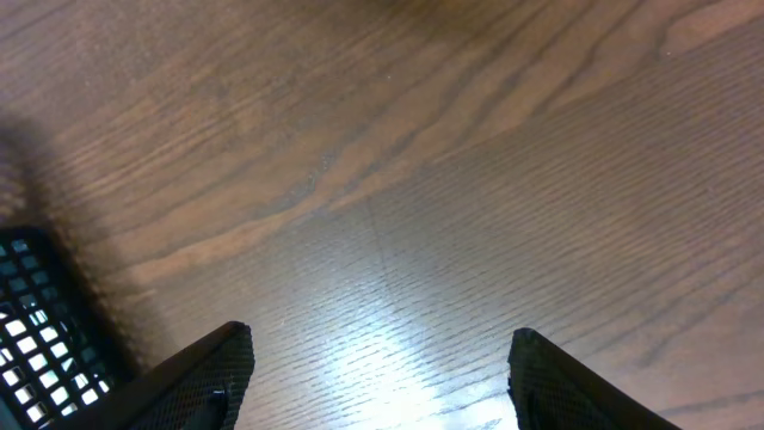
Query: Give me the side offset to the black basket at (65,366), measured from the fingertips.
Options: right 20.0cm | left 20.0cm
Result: left 20.0cm
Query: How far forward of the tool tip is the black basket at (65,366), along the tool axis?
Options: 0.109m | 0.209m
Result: 0.109m
